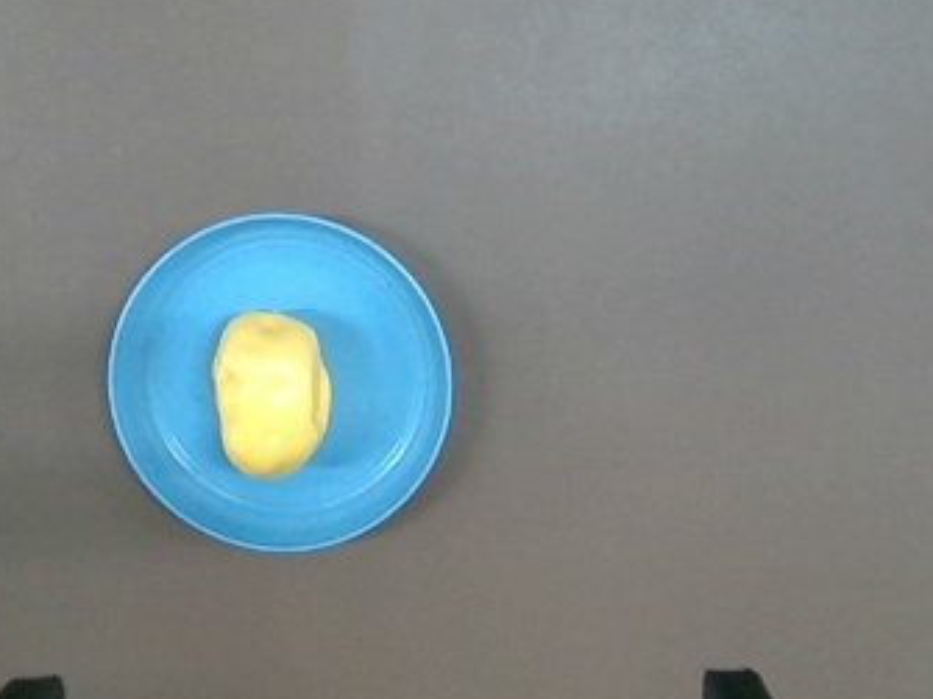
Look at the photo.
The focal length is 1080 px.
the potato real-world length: 0.090m
